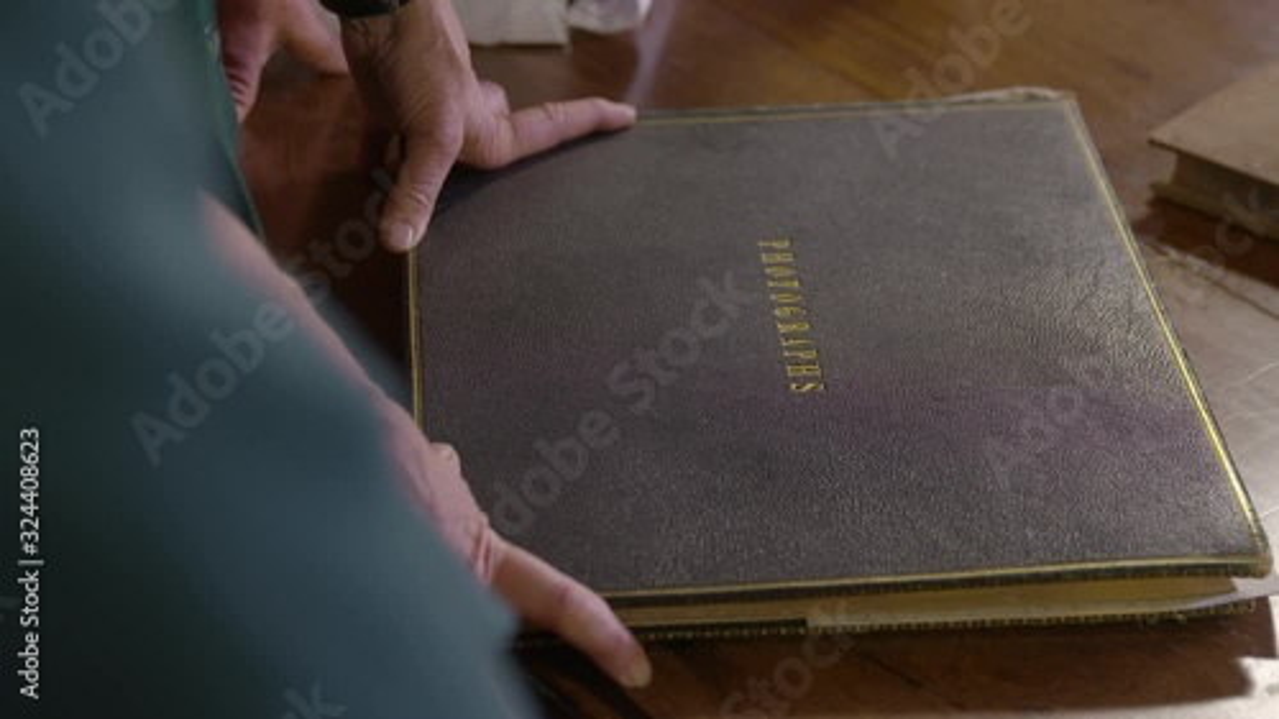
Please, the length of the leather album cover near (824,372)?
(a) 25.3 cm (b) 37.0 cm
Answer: b
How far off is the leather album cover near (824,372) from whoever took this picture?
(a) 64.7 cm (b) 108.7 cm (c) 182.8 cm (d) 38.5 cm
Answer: b
